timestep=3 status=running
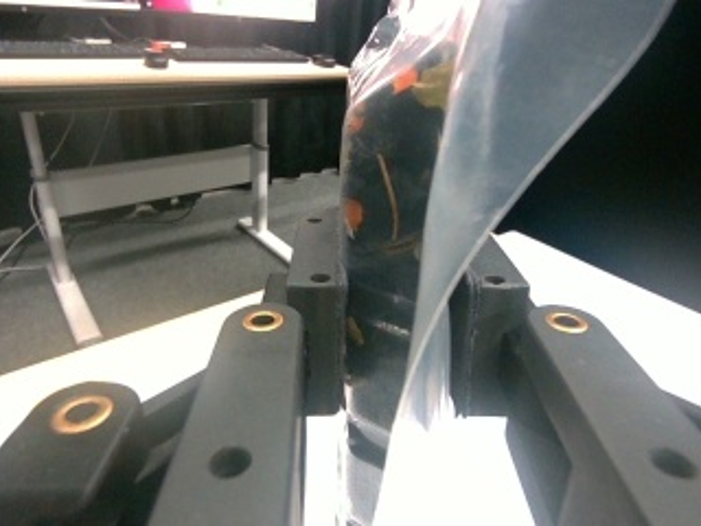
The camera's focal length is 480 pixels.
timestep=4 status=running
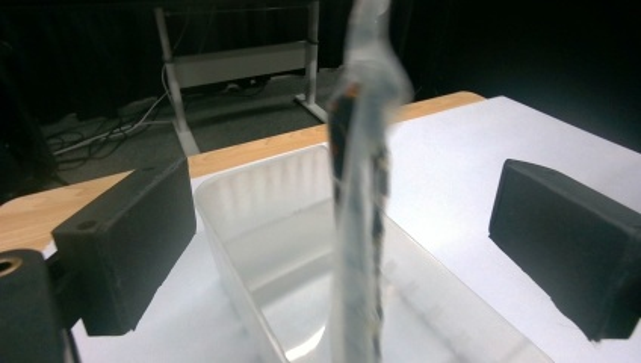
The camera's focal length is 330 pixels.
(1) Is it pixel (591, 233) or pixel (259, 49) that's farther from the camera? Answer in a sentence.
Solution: Pixel (259, 49) is the more distant one.
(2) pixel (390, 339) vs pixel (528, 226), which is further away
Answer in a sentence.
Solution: I think pixel (390, 339).
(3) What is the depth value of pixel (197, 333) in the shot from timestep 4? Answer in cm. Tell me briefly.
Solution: Roughly 24.4 centimeters.
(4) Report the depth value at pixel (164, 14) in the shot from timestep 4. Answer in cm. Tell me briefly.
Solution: 134.1 centimeters from the camera.
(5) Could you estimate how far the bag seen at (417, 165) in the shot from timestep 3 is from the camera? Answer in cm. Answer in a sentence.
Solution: Its depth is about 7.9 centimeters.
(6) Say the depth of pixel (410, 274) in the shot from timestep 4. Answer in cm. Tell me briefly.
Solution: Estimated at 26.1 centimeters.
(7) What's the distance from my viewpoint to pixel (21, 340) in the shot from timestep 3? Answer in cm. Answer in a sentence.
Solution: It's about 138.5 centimeters away.
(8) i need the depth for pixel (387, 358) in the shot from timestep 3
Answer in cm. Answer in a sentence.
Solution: I'd say 9.2 centimeters.
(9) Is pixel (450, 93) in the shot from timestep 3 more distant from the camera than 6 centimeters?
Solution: Yep
